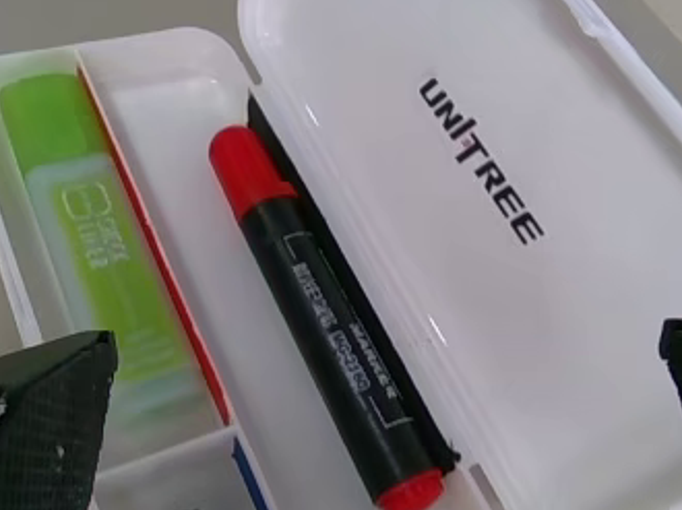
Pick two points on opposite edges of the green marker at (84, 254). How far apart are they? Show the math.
True span: about 2.7 cm
Edge pixels: (54, 267), (142, 231)
Span in the image = sqrt((142 - 54)^2 + (267 - 231)^2) = 95 px
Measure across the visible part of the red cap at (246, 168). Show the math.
True span: about 1.7 cm
Edge pixels: (219, 181), (270, 158)
Span in the image = sqrt((270 - 219)^2 + (181 - 158)^2) = 56 px
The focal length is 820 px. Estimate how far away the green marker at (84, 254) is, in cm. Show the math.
Distance = focal length * true span / span in the image = 820 * 2.7 / 95 = 23.3 cm
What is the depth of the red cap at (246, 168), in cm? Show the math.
Distance = focal length * true span / span in the image = 820 * 1.7 / 56 = 24.9 cm
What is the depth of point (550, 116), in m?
0.212
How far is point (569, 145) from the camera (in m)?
0.209
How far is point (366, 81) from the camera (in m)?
0.259
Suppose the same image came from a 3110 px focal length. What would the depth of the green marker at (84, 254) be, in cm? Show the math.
Distance = focal length * true span / span in the image = 3110 * 2.7 / 95 = 88.4 cm
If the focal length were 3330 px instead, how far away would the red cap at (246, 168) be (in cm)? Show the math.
Distance = focal length * true span / span in the image = 3330 * 1.7 / 56 = 101.1 cm
